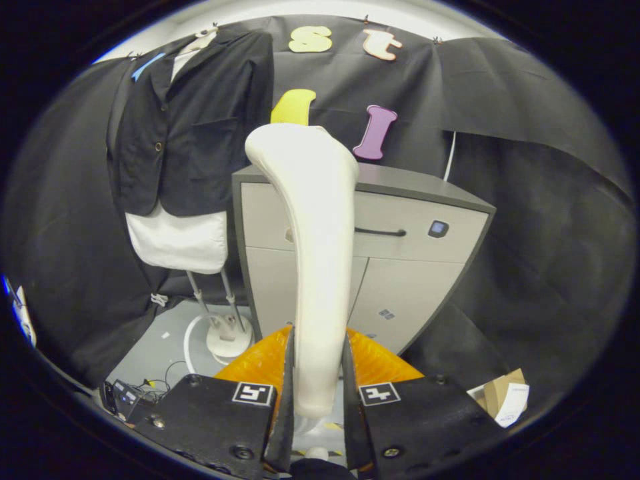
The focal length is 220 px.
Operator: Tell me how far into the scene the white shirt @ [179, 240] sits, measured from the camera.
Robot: approx. 45.5 centimeters
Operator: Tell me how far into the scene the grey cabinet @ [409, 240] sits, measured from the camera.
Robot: approx. 40.3 centimeters
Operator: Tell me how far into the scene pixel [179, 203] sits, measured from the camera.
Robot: approx. 42.1 centimeters
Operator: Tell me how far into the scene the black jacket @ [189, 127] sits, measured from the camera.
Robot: approx. 35.0 centimeters
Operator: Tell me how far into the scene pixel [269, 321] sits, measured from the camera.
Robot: approx. 57.1 centimeters
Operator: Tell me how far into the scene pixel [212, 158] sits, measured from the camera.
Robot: approx. 39.8 centimeters
